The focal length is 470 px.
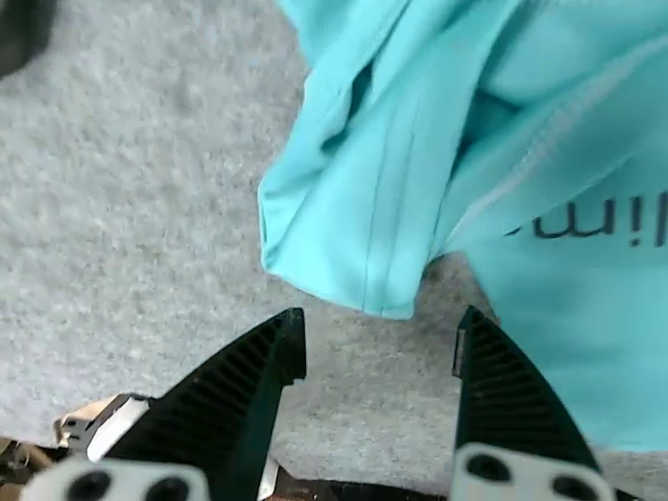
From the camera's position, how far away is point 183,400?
9.5 centimetres

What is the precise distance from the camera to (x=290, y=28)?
13.4 centimetres

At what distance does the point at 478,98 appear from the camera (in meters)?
0.124

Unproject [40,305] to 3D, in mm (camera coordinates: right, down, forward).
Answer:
(-131, 28, 222)

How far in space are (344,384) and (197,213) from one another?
112 millimetres

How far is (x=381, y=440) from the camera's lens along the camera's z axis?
258mm

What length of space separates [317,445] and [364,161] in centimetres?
19.9

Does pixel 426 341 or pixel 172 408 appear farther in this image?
pixel 426 341

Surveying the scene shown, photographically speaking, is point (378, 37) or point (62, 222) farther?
point (62, 222)

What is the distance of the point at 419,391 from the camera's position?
228 mm

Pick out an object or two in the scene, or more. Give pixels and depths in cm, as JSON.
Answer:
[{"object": "teal shirt", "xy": [418, 158], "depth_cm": 11.7}]

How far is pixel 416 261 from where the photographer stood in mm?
138

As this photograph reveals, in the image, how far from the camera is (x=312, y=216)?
13.1 centimetres

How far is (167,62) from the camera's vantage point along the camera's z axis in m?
0.144

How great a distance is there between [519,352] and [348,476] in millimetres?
211

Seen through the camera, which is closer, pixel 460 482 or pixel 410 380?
pixel 460 482

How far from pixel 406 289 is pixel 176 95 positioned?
9.4 cm

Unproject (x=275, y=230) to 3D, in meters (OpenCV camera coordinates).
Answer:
(-0.016, -0.005, 0.156)
